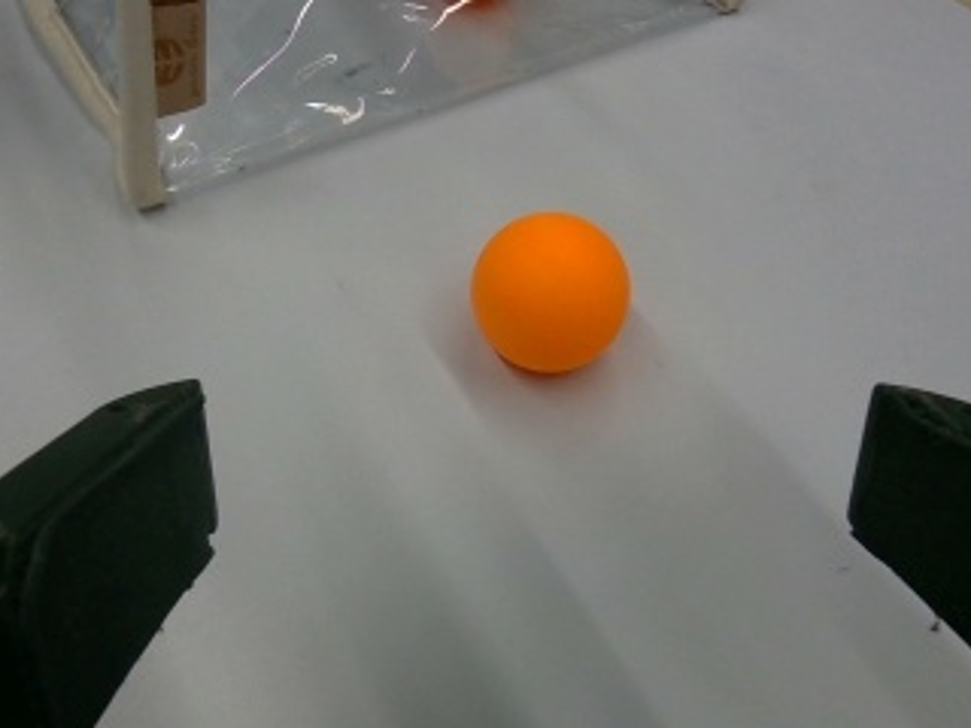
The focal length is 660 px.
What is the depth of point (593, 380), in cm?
17.7
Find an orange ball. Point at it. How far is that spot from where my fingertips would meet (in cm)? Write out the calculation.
Where the fingertips would meet: at (527, 401), depth: about 11.2 cm
Orange ball: at (553, 295), depth: about 15.3 cm
Ahead = object depth - fingertip depth = 15.3 - 11.2 = 4.1 cm
Right of the fingertips: about 0.9 cm
Down from the fingertips: about -2.2 cm
Distance = sqrt(ahead^2 + right^2 + down^2) = sqrt(4.1^2 + 0.9^2 + (-2.2)^2) = 4.7 cm
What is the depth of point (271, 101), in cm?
23.2
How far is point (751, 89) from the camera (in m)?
0.247
